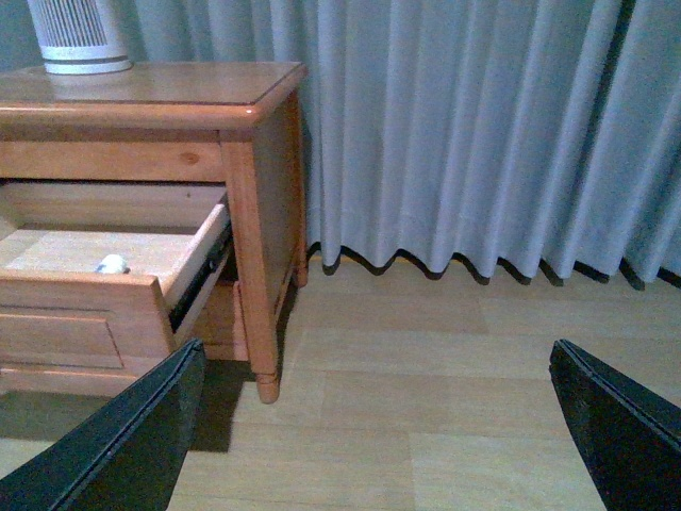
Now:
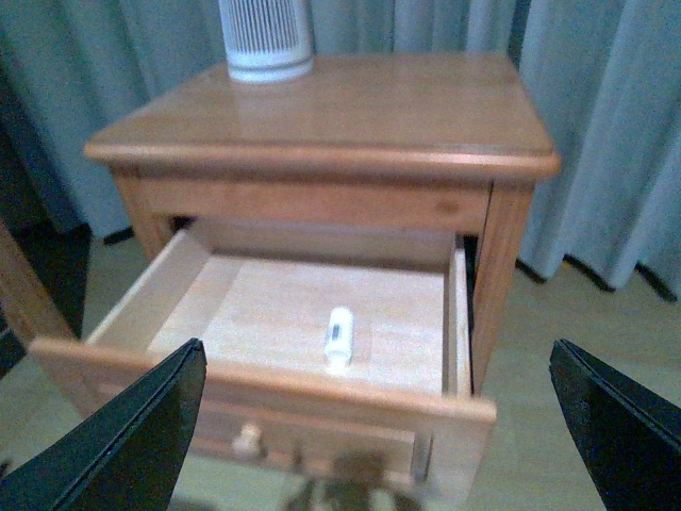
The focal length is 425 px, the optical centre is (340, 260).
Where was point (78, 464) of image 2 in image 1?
on the gripper
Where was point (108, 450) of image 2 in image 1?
on the gripper
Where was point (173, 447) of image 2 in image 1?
on the gripper
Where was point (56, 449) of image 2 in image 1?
on the gripper
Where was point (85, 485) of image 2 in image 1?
on the gripper
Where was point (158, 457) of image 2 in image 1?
on the gripper
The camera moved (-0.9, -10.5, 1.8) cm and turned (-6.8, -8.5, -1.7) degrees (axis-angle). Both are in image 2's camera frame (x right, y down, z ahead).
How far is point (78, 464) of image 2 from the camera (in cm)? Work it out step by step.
Match in image 1: it moves with the camera, so can't triangulate
Estimated depth: about 6.3 cm
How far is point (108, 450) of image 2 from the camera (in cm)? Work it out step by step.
Match in image 1: it moves with the camera, so can't triangulate
Estimated depth: about 6.6 cm
